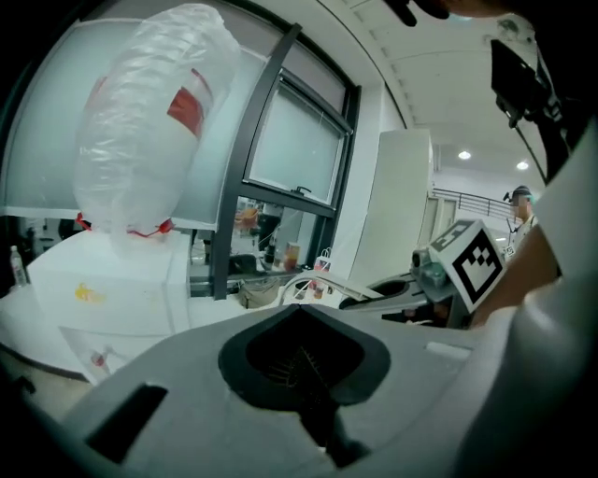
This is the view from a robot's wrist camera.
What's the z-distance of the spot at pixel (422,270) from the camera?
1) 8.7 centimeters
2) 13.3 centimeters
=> 2)
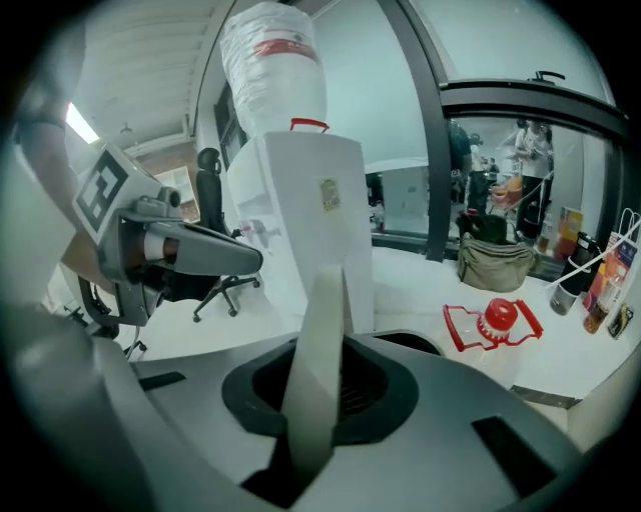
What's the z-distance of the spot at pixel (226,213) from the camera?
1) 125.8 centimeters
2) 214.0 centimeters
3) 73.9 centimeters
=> 2)
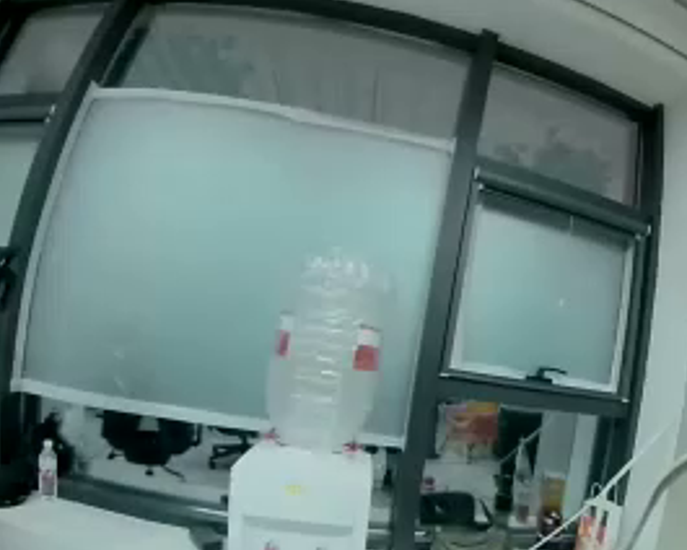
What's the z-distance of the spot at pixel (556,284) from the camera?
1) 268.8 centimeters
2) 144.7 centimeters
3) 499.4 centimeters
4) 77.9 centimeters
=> 2)
